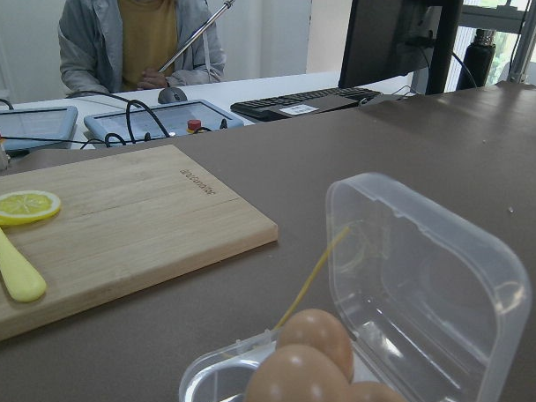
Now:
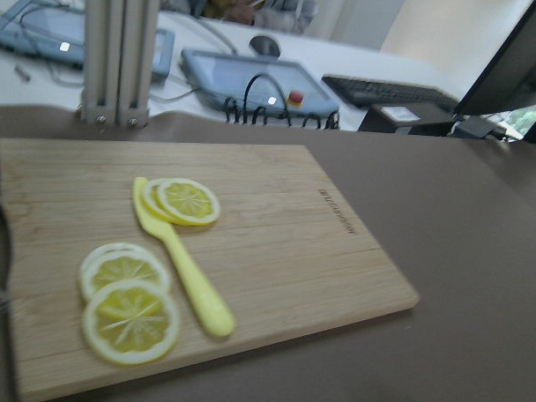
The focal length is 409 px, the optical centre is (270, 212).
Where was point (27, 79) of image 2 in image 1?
out of view
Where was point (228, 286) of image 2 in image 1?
[55, 260]
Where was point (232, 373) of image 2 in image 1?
[53, 333]
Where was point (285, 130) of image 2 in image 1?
[159, 140]
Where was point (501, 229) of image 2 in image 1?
[388, 161]
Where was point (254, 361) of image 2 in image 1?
[81, 319]
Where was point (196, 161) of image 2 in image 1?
[47, 178]
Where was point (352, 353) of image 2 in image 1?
[199, 289]
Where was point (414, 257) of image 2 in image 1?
[287, 202]
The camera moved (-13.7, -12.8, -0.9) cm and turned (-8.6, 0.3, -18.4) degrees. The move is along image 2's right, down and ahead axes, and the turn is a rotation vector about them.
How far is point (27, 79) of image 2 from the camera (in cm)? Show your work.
Same point in image 1: out of view, so can't triangulate
Depth ≈ 66.7 cm
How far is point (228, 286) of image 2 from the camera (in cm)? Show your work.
Same point in image 1: (55, 260)
Lens distortion: small
Without the rotation = (55, 260) rotated by (8.6, -0.3, 18.4) degrees = (57, 128)
Shift in x = 57 - 228 = -171 px
Pixels from centre = 57 - 270 = -213 px
Depth = (focal length × move right - pixels from centre × move ahead) / shift = (409 × (-13.7) - (-213) × (-0.9)) / (-171) = (-5603.3 - 191.7) / (-171) = -5795 / (-171) = 33.9 cm
